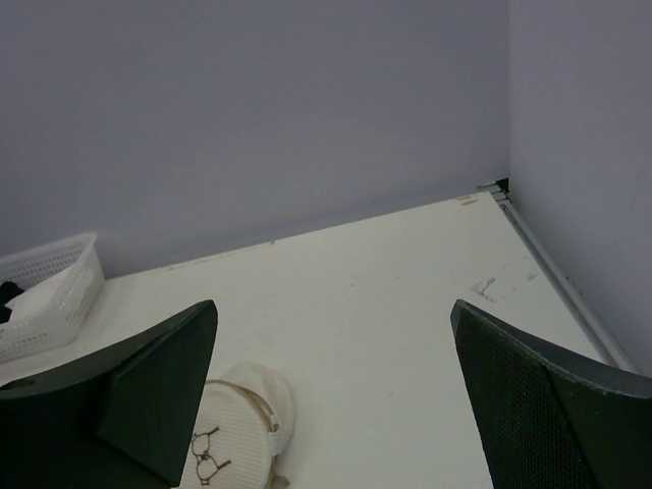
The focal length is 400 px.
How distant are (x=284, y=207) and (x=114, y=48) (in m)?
0.398

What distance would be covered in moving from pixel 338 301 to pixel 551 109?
42.3 cm

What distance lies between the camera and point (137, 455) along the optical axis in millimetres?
90

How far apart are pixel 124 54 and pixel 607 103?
70.4 centimetres

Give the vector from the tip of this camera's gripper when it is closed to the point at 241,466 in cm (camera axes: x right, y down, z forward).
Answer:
(-9.9, 21.6, 28.2)

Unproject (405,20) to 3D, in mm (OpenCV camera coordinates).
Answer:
(115, -368, 635)

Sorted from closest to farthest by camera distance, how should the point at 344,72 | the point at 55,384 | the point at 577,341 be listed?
the point at 55,384 → the point at 577,341 → the point at 344,72

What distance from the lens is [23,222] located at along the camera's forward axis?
844 millimetres

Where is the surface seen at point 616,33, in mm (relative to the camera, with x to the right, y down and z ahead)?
(288, -222, 404)

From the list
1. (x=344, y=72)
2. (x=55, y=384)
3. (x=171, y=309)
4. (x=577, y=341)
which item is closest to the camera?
(x=55, y=384)

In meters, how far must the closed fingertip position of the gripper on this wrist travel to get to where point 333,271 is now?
0.557

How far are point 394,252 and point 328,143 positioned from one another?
0.789 feet

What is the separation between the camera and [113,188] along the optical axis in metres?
0.801

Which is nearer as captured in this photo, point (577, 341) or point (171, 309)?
point (577, 341)

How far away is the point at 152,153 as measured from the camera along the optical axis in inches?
29.83

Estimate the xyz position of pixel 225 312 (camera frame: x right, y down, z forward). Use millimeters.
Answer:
(-189, 106, 696)

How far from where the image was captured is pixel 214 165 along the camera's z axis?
0.776m

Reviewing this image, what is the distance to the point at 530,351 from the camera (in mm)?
96

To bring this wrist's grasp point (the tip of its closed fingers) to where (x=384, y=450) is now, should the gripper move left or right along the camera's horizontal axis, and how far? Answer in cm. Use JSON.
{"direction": "right", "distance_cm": 5.7}

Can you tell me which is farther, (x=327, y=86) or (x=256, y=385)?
(x=327, y=86)

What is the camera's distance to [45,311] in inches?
26.16

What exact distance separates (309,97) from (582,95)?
0.418 metres

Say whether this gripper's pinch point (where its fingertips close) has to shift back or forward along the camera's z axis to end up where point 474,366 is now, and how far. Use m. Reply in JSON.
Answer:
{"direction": "back", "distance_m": 0.025}

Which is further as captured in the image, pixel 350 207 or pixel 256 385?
pixel 350 207

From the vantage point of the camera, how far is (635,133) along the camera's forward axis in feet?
1.337

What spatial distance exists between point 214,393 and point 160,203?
49.3cm

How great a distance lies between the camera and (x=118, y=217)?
84.1 centimetres
